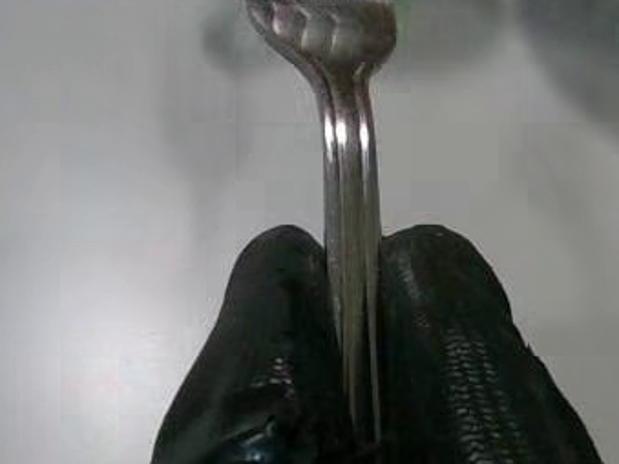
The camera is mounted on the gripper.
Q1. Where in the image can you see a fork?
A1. column 329, row 46

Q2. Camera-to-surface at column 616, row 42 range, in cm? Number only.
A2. 25.3

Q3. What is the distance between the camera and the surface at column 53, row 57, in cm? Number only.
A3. 23.1

